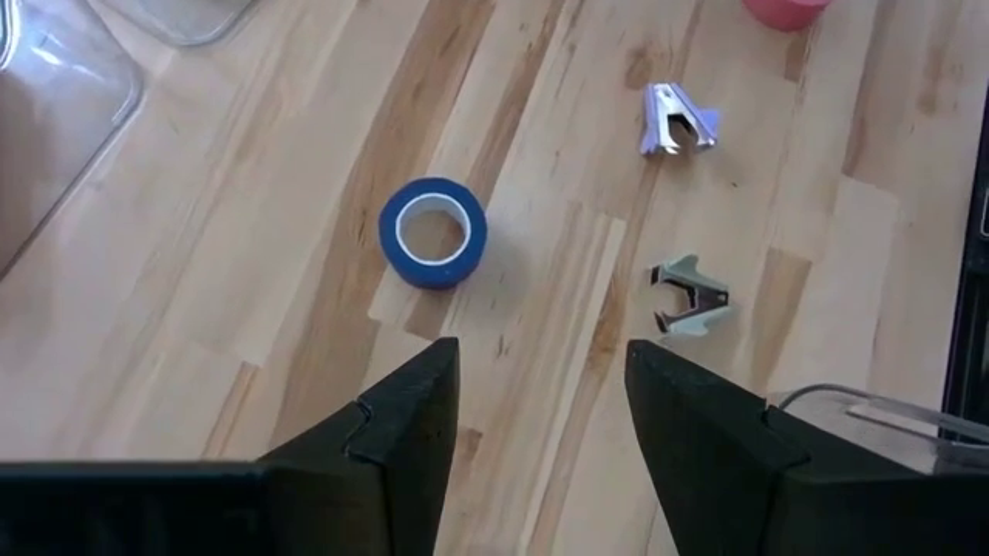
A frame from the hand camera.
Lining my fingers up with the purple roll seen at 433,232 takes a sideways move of 5.0 centimeters left.
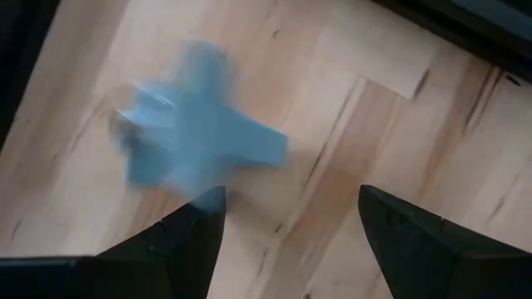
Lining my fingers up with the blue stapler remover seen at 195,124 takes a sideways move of 4.0 centimeters left.
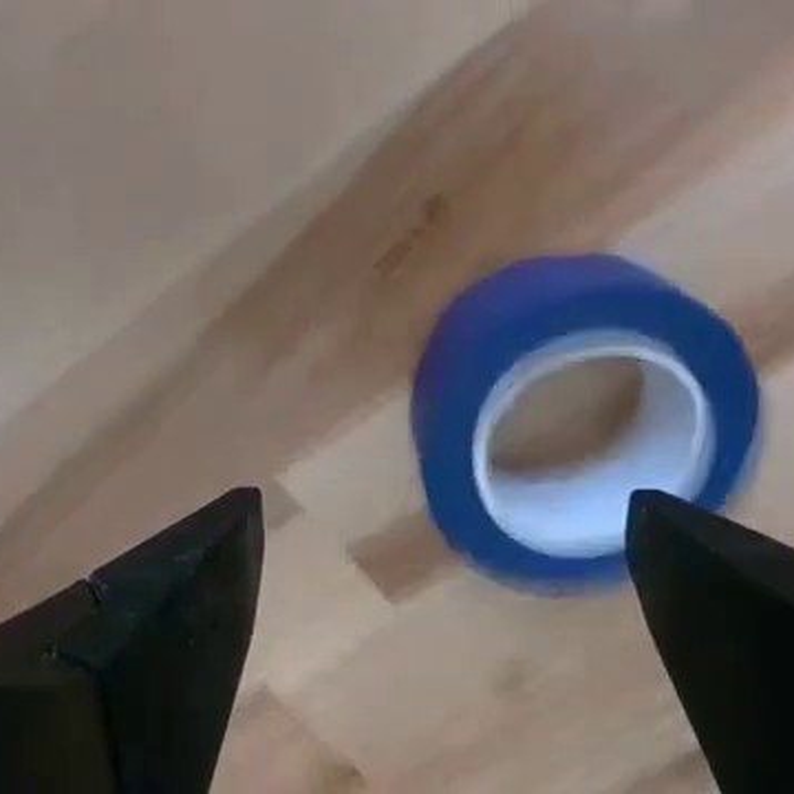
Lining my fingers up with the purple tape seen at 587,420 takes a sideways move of 3.4 centimeters right.
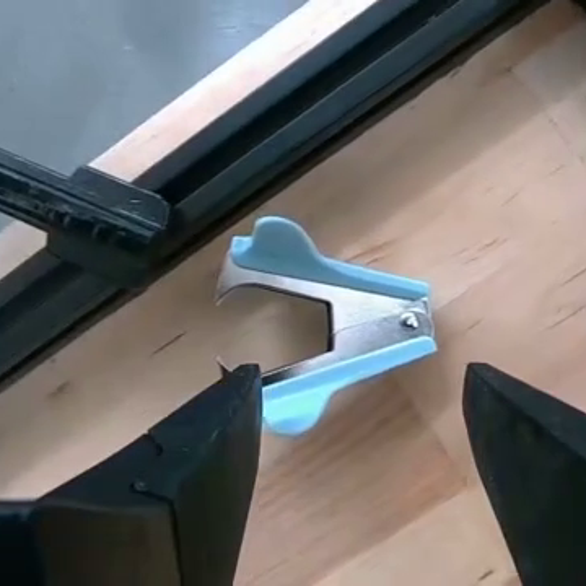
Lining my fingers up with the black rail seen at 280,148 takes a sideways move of 2.1 centimeters left.
